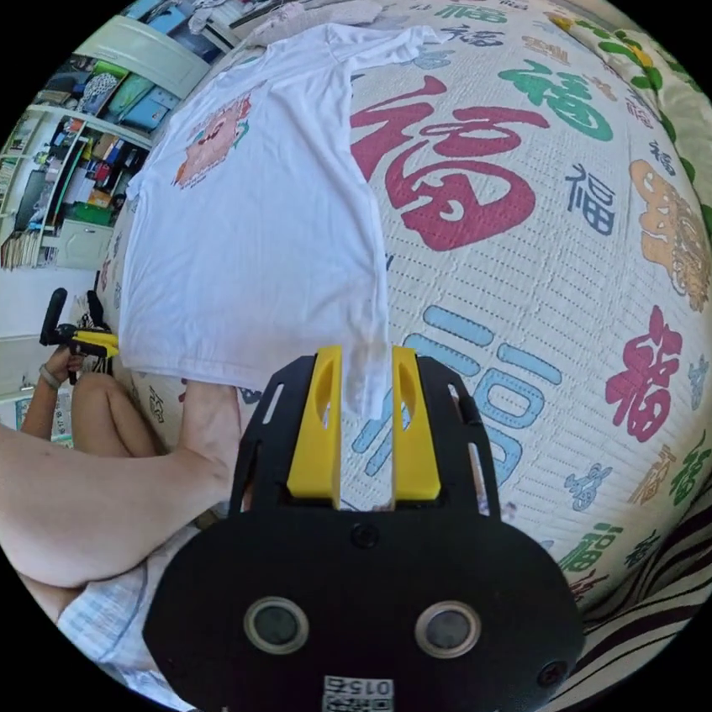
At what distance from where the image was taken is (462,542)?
4.1cm

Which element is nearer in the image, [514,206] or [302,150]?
[514,206]

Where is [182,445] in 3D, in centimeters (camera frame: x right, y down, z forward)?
(-22.3, 11.4, 24.4)

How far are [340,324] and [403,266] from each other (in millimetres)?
67

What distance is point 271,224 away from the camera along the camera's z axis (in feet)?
0.677

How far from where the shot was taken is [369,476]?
0.196 m

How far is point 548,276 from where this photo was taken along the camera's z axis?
0.132 m

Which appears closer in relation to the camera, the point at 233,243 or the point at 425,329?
the point at 425,329

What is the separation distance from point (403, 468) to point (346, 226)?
18.5 cm

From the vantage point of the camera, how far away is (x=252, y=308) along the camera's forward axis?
22.2 centimetres

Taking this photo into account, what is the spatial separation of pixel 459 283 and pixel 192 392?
333 millimetres

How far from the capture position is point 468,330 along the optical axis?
0.515 feet

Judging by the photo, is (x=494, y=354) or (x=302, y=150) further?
(x=302, y=150)

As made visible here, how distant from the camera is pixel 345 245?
183mm

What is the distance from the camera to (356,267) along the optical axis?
0.595ft

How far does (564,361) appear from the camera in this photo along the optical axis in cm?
13.4

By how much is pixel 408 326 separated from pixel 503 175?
152 mm

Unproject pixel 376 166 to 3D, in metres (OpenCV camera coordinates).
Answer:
(0.016, -0.166, 0.167)

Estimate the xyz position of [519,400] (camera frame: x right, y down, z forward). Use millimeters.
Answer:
(122, 34, 148)

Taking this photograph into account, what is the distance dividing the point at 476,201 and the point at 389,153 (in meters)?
0.089

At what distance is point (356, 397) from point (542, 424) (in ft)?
0.503
